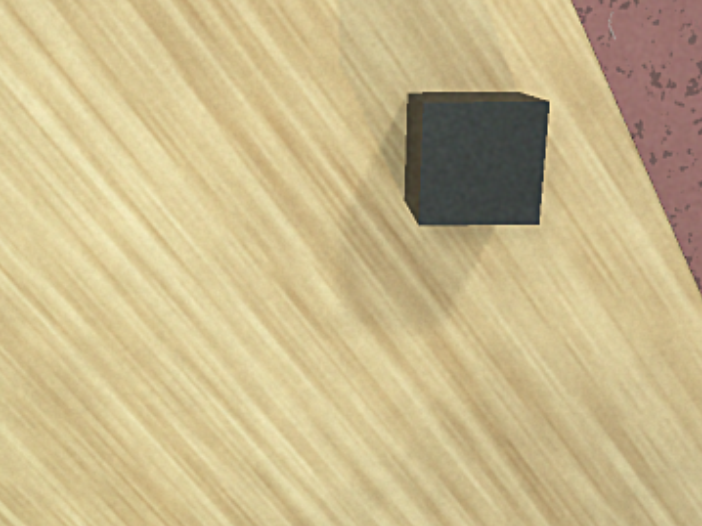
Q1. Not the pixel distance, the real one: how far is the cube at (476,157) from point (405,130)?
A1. 0.038 meters

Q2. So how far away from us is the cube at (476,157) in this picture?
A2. 0.226 meters

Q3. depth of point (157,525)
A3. 0.292 meters

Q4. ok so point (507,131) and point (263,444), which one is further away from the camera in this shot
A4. Point (263,444)

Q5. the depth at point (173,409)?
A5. 0.279 meters

